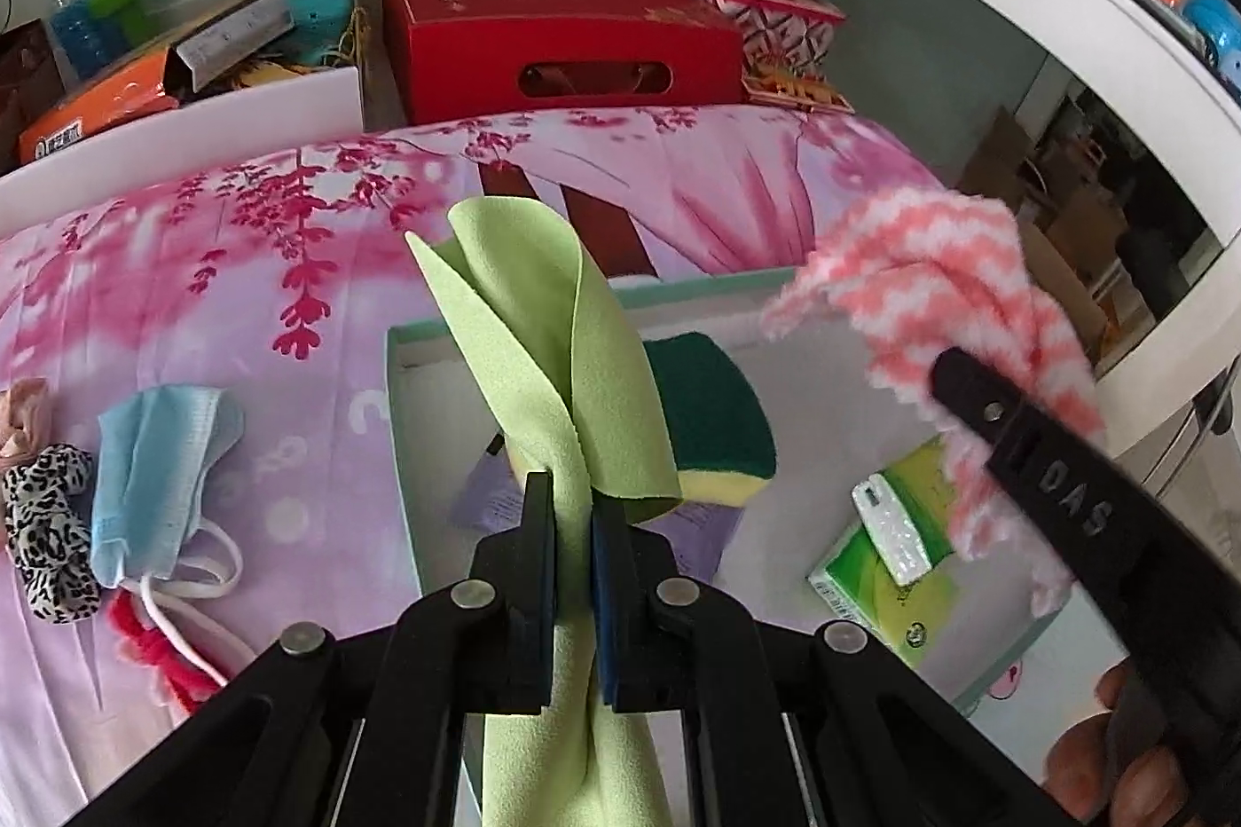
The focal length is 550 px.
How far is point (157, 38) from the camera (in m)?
0.341
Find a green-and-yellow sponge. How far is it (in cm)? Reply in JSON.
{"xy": [721, 437], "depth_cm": 19.6}
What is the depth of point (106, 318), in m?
0.227
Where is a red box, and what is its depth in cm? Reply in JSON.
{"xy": [514, 28], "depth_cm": 39.5}
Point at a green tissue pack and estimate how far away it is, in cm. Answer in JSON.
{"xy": [908, 617], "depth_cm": 17.0}
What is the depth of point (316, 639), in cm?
6.4
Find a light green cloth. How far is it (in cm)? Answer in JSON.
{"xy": [553, 352], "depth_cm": 12.5}
